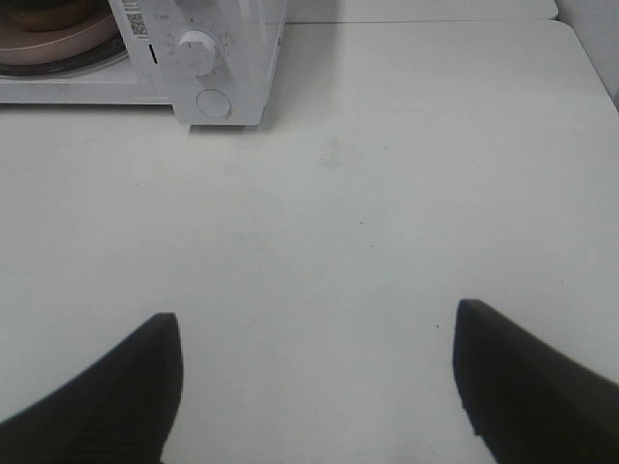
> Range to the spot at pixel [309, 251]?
Roughly 43.8 cm.
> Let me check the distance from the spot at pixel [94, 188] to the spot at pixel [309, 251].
About 23.9 cm.
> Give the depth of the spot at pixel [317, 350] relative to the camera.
Roughly 37.8 cm from the viewpoint.
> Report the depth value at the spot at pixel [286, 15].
Close to 70.5 cm.
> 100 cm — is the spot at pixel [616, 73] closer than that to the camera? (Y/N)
Y
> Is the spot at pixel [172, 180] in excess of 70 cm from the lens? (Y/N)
N
